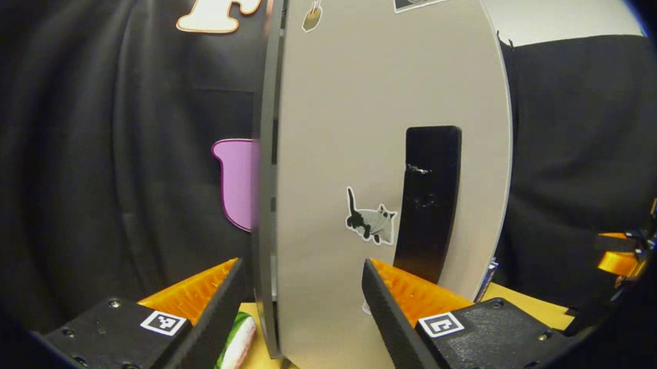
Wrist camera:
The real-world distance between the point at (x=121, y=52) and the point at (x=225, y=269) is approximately 65.9 cm.
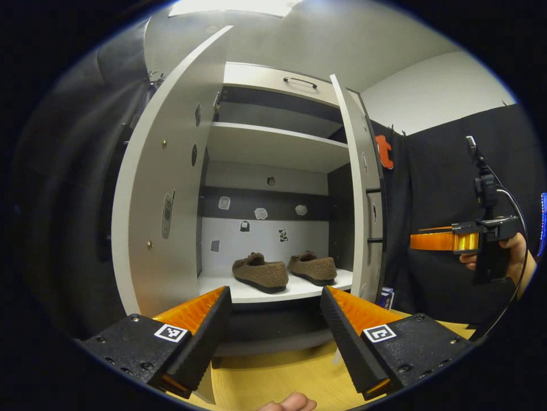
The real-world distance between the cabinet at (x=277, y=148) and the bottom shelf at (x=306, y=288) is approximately 45.5 cm.
